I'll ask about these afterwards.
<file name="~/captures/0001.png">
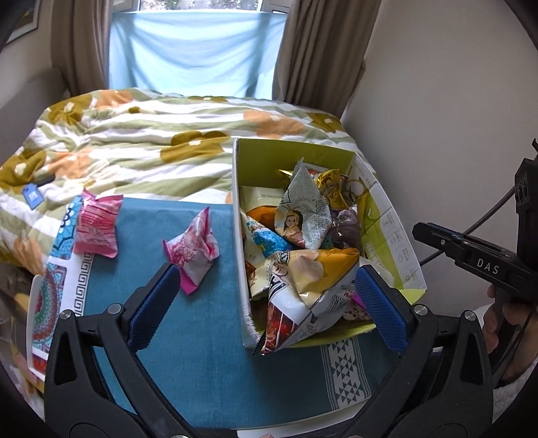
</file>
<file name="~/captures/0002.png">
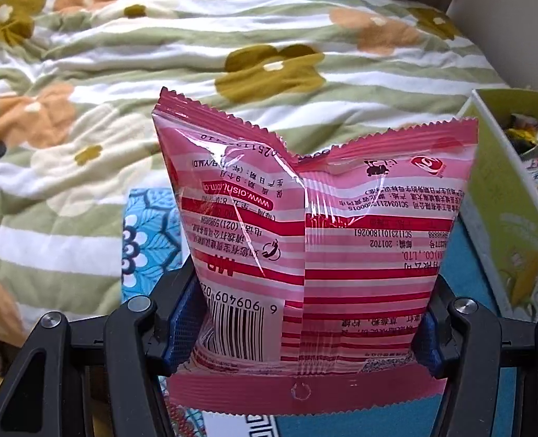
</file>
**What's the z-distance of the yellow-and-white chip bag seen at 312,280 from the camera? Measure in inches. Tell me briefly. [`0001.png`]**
Somewhere near 6.1 in.

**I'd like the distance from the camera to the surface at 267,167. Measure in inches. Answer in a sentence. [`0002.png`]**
The surface at 267,167 sits about 3.5 in away.

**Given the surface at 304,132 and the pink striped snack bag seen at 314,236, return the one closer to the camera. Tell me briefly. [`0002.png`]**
the pink striped snack bag seen at 314,236

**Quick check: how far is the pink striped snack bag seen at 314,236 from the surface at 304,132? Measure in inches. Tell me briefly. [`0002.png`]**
Best guess: 22.5 in.

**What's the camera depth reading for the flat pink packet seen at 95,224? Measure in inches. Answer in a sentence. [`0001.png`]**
The depth is 10.2 in.

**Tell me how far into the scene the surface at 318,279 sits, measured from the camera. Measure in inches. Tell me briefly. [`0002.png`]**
Approximately 3.1 in.

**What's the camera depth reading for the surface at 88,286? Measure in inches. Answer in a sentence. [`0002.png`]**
I'd estimate 19.5 in.

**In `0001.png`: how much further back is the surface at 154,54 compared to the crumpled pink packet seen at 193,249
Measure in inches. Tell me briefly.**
Looks like 24.4 in.

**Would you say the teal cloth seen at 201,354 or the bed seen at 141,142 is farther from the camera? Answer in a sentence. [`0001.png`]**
The bed is deeper.

